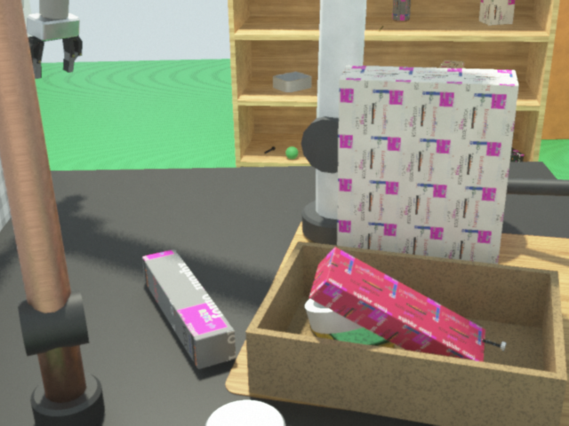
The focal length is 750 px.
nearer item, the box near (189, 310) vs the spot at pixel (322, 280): The spot at pixel (322, 280)
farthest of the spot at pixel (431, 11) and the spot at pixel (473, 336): The spot at pixel (431, 11)
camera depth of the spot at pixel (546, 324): 82.2 cm
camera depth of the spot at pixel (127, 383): 79.7 cm
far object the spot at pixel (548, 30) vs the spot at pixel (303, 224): The spot at pixel (548, 30)
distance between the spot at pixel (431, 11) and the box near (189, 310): 175.7 cm
